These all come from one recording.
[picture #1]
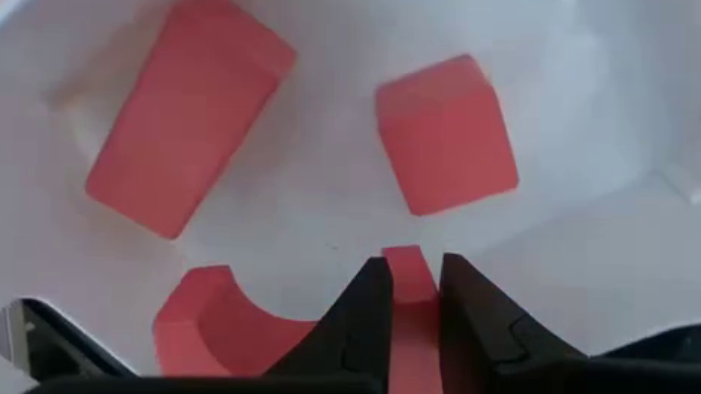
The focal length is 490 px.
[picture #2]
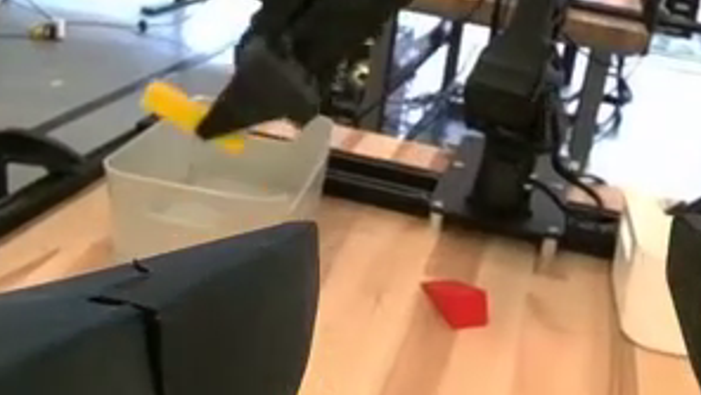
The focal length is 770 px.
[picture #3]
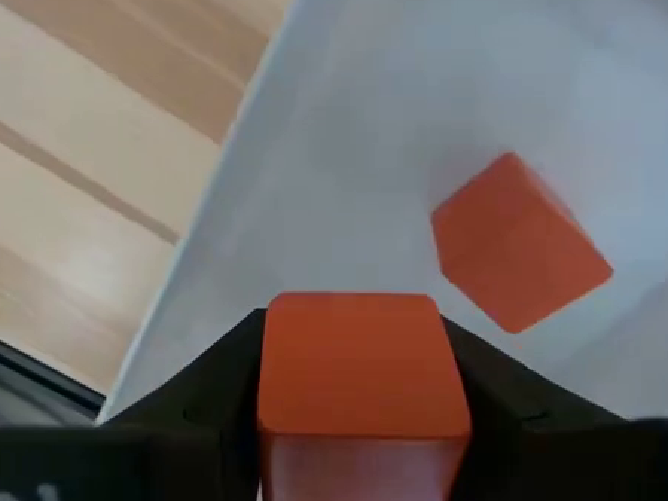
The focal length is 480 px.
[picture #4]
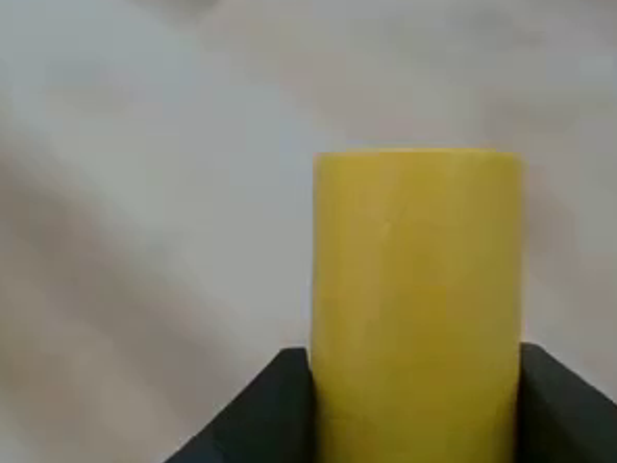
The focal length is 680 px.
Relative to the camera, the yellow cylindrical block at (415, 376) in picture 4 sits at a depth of 0.087 m.
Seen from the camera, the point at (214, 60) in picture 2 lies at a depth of 4.024 m.
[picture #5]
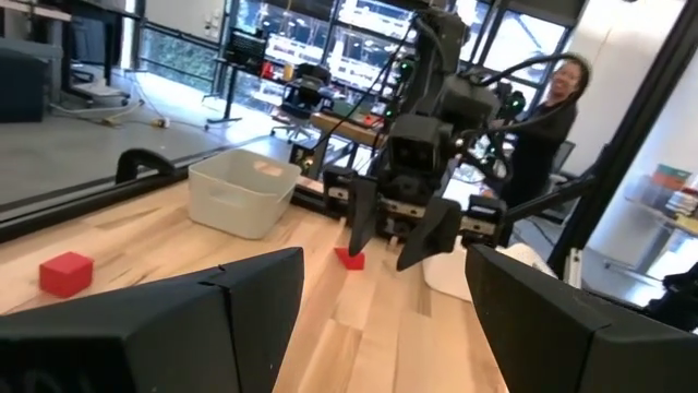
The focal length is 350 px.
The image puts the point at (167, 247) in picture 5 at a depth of 0.471 m.
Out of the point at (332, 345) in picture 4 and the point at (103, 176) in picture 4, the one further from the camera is the point at (103, 176) in picture 4.
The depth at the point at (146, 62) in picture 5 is 4.770 m.
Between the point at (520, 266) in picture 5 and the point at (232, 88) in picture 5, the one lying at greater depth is the point at (232, 88) in picture 5.
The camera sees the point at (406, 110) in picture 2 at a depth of 2.865 m.
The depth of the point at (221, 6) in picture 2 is 4.987 m.
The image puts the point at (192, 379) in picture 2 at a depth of 0.070 m.
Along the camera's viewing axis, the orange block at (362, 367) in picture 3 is 0.074 m out.
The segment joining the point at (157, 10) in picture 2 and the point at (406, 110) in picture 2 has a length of 2.213 m.
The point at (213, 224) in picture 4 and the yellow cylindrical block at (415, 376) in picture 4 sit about 0.198 m from each other.
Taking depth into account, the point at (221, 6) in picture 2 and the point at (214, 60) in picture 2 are 1.108 m apart.
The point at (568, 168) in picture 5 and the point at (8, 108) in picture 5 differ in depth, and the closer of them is the point at (8, 108) in picture 5.
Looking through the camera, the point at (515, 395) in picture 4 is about 0.091 m away.
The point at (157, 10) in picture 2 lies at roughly 4.470 m from the camera.
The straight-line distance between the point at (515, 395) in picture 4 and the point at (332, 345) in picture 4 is 0.026 m.
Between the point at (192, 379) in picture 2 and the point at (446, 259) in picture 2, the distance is 0.623 m.
